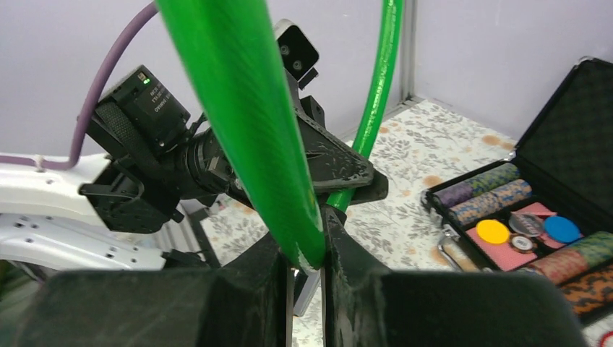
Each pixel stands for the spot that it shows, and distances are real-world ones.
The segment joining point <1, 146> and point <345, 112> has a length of 73.7 cm.
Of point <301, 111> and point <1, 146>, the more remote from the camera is point <1, 146>.
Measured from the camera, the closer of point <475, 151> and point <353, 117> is point <475, 151>.
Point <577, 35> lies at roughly 54.8 cm from the camera.
